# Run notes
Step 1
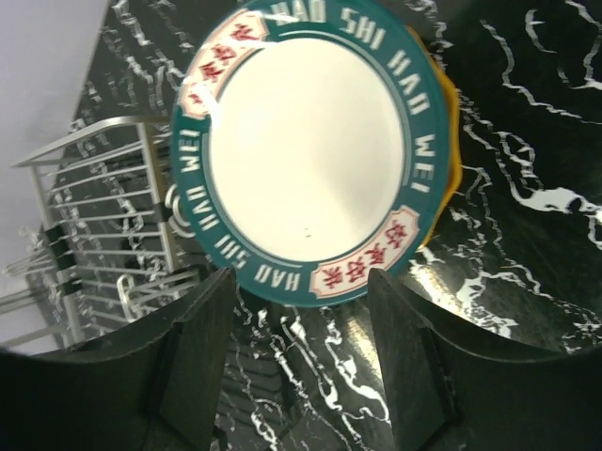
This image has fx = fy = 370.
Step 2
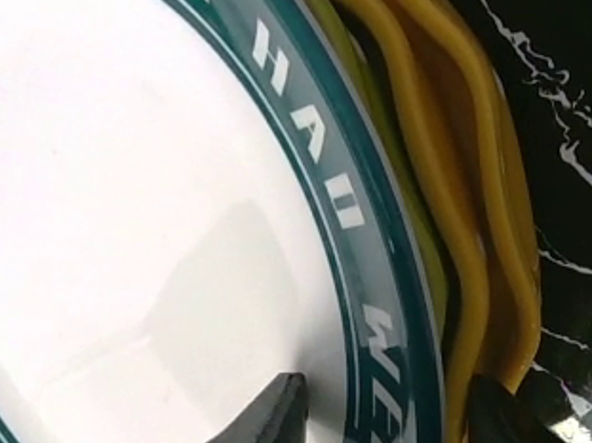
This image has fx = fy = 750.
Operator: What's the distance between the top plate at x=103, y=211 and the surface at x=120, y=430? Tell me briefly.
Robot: approx 6.2 centimeters
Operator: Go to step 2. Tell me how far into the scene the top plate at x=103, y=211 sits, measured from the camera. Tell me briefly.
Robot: About 18.0 centimeters.
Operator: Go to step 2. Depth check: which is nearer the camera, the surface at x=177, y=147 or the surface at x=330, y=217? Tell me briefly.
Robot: The nearer one is the surface at x=330, y=217.
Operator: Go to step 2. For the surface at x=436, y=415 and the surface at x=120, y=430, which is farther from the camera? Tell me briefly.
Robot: The farther one is the surface at x=120, y=430.
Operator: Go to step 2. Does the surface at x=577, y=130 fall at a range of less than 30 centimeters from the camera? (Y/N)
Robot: Y
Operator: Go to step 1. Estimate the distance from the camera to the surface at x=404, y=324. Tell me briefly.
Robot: 9.7 centimeters from the camera.
